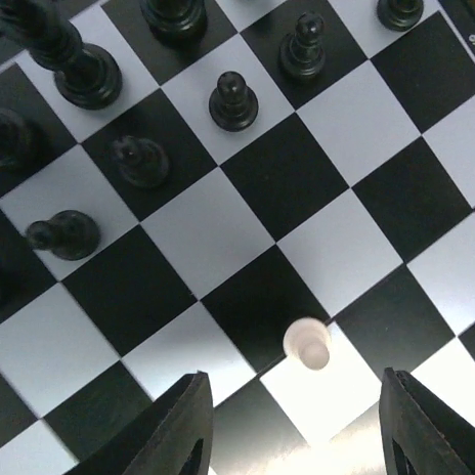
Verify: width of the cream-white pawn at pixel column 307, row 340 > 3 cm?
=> No
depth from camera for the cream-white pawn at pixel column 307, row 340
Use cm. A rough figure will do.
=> Close to 13 cm.
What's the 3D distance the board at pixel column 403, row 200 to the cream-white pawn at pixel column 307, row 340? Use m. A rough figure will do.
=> About 0.06 m.
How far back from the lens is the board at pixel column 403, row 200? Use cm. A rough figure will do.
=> It's roughly 14 cm from the lens.
